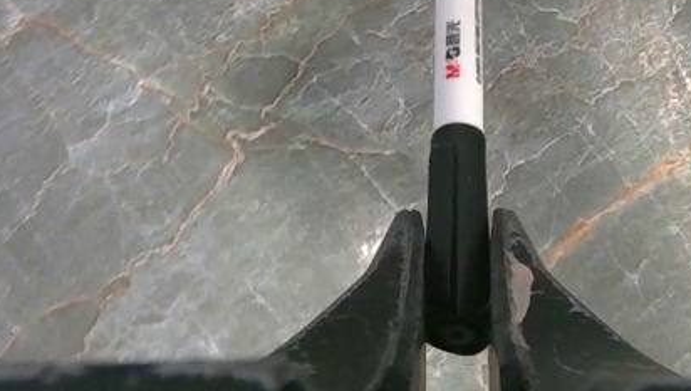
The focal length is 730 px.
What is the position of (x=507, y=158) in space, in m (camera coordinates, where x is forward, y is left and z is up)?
(0.217, -0.049, 0.011)

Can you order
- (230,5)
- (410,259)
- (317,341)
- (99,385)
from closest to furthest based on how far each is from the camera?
(99,385) < (317,341) < (410,259) < (230,5)

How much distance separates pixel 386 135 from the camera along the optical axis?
0.216 meters

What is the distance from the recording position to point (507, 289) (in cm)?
10.1

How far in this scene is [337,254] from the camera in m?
0.229

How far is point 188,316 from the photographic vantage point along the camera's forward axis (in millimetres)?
237

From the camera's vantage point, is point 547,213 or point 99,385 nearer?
point 99,385

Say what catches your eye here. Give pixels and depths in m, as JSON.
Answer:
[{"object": "marker", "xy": [457, 19], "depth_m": 0.152}]

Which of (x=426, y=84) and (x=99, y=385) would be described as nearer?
(x=99, y=385)

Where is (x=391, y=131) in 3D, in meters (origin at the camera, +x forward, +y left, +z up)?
(0.216, -0.014, 0.019)

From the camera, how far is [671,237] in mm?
223

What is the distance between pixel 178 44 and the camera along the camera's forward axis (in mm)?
211

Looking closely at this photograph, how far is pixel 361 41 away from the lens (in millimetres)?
208

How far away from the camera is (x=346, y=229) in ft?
0.742

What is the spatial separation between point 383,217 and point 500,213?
0.088 m

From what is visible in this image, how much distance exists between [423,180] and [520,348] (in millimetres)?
141

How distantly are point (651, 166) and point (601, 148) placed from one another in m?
0.018
